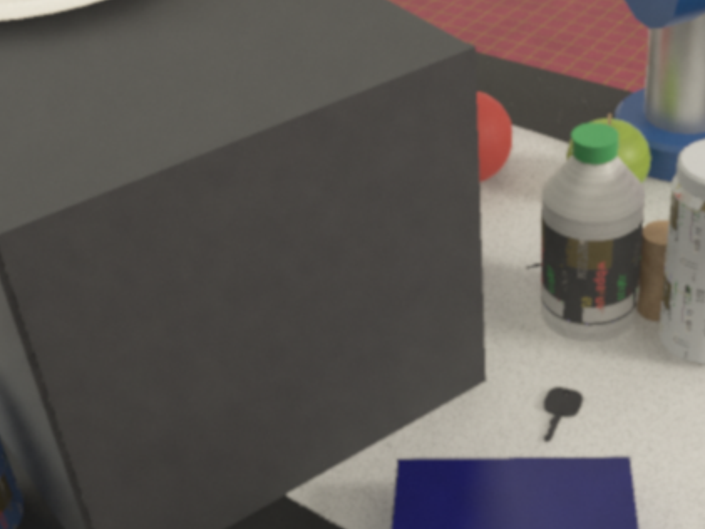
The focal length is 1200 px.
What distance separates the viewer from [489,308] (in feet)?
2.801

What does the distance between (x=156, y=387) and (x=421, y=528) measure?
162 mm

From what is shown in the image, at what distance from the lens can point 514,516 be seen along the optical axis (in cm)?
65.4

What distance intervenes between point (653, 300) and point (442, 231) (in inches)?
7.78

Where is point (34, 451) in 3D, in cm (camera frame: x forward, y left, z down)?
(69.5, 17.9, 10.6)

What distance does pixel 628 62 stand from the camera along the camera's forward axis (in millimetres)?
2561

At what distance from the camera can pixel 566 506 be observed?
656 mm

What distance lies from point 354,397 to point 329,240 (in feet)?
0.390

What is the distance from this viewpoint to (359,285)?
0.682 meters

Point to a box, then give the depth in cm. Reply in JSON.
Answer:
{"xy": [514, 526], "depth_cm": 64.9}

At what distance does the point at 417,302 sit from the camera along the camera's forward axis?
0.717m

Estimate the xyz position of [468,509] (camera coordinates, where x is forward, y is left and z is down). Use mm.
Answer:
(662, -64, 136)

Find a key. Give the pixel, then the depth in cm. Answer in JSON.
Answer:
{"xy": [561, 407], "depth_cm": 76.2}

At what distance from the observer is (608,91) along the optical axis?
1092 mm

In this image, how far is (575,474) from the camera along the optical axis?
0.674m
